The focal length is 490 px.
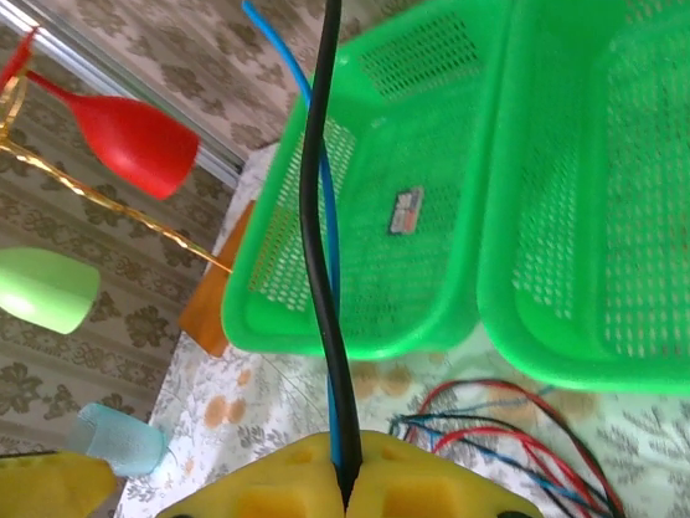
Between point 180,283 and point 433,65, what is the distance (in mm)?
518

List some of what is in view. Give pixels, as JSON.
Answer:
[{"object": "black-and-blue cable", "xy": [310, 225]}]

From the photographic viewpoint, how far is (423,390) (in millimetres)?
401

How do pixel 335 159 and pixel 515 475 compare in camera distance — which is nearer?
pixel 515 475

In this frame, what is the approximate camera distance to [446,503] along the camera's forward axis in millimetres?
70

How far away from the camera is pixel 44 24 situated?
0.659 m

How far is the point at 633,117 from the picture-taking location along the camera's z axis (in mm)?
393

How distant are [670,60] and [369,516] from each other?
1.523 ft

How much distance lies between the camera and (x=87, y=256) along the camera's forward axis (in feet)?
2.280

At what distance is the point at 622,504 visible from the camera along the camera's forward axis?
0.915 feet

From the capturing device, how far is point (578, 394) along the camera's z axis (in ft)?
1.061

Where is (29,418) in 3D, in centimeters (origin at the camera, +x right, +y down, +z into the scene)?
(-41.1, 20.7, 61.2)

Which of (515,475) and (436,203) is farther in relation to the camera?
(436,203)

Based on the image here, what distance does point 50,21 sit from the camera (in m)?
0.666

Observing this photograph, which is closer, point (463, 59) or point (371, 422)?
point (371, 422)

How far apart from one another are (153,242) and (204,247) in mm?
94

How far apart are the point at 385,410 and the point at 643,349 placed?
0.665 feet

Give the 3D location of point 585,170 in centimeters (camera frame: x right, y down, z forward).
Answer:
(19.1, -7.0, 38.7)
